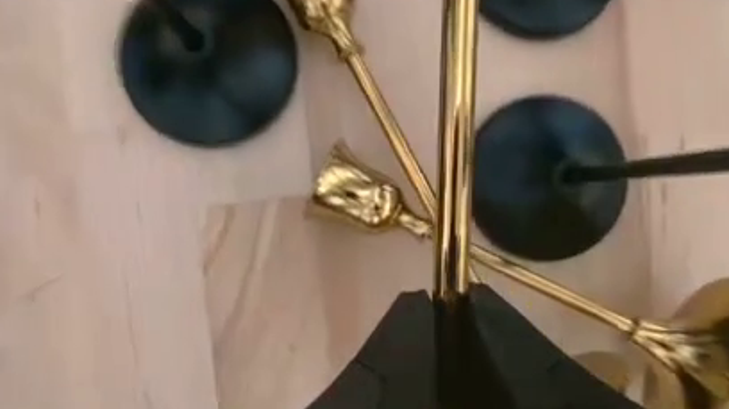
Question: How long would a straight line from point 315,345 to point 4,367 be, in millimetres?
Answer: ~122 millimetres

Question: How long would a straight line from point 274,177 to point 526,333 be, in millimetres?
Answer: ~167 millimetres

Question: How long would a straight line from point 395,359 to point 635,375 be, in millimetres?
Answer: ~200 millimetres

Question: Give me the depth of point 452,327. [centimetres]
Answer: ~9.1 centimetres

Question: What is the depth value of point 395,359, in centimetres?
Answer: ~7.3 centimetres

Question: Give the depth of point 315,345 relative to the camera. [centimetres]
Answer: ~23.6 centimetres

